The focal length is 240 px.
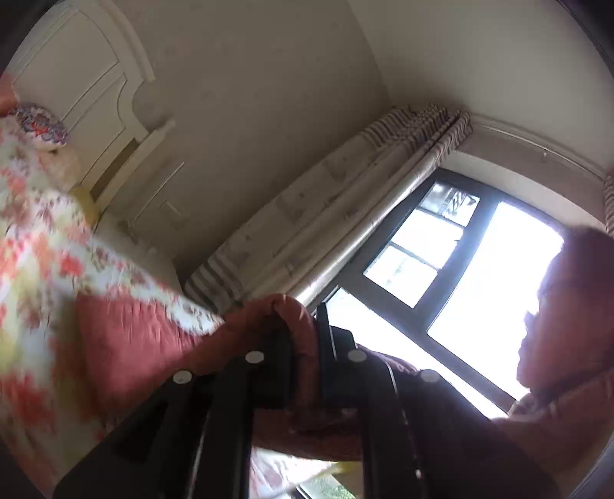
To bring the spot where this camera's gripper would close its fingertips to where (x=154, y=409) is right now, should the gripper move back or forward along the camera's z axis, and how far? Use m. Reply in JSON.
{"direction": "back", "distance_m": 0.078}

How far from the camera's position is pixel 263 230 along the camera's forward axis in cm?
125.3

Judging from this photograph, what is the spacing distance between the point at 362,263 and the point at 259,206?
29.45 inches

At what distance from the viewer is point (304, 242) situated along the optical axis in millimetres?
1132

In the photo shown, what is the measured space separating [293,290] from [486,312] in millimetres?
1016

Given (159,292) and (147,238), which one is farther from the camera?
(147,238)

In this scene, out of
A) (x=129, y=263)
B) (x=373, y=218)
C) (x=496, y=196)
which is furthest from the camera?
(x=496, y=196)

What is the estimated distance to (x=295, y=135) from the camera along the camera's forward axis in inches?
55.01

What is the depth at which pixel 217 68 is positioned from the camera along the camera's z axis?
913 millimetres

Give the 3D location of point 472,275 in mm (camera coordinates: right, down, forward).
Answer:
(942, 127, 1089)

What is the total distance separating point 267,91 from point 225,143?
1.338ft

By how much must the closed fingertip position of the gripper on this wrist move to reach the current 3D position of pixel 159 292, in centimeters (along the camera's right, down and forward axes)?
(-39.4, 7.2, 41.1)

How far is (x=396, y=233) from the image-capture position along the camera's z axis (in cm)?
148.9

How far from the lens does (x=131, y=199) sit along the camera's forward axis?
967 mm

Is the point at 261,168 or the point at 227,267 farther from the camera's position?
the point at 261,168

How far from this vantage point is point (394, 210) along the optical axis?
1.567 meters

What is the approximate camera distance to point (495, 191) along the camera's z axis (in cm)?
125.4

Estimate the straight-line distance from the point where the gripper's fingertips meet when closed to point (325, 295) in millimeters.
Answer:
1330

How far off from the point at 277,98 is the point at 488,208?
1.540m

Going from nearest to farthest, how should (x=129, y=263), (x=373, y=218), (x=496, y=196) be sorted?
(x=129, y=263) → (x=373, y=218) → (x=496, y=196)

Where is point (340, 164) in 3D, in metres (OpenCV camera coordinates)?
(0.218, -0.562, 1.420)

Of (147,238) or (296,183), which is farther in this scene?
(296,183)

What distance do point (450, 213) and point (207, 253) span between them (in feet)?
5.339

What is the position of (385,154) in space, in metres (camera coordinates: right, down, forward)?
(0.473, -0.582, 1.258)

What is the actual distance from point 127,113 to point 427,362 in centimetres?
190.4

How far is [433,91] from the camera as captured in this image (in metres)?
1.308

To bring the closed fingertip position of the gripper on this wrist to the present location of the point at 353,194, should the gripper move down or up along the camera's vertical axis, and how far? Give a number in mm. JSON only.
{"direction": "up", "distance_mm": 337}
